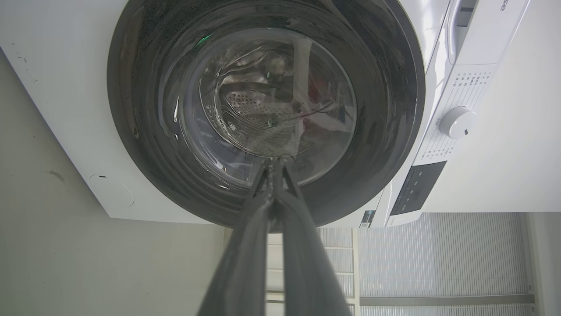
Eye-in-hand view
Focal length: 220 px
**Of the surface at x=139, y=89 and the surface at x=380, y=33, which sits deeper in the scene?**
surface at x=139, y=89

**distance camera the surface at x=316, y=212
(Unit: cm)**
44.8

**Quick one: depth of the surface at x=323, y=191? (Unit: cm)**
43.5

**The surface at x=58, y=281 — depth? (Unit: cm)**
46.1

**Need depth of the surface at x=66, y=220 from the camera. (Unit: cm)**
49.0

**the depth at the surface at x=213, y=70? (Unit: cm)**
37.4

